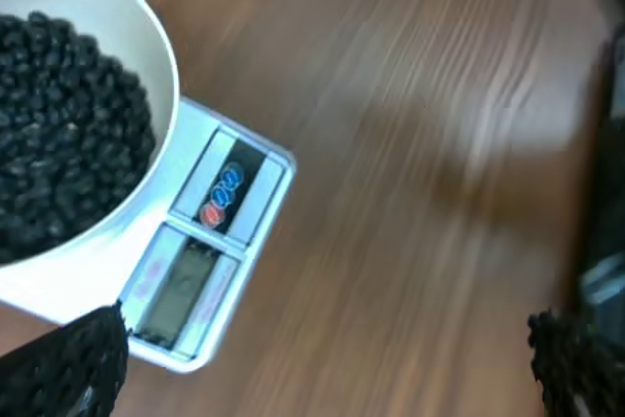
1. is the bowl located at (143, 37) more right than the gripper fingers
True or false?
false
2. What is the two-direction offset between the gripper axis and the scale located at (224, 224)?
left: 7.4 cm, down: 7.8 cm
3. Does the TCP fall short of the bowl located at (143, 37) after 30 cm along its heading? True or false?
false
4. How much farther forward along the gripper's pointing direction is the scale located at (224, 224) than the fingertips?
16.9 cm
